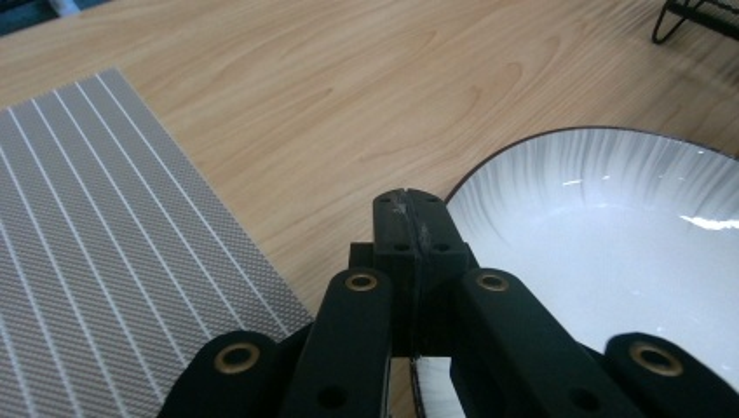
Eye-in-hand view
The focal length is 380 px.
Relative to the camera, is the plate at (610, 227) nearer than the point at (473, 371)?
No.
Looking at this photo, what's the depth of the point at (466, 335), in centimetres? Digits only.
7.2
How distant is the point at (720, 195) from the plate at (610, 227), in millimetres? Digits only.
52
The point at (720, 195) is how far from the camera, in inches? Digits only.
7.1
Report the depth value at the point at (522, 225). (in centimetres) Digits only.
18.2
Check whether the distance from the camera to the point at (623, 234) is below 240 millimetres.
Yes.
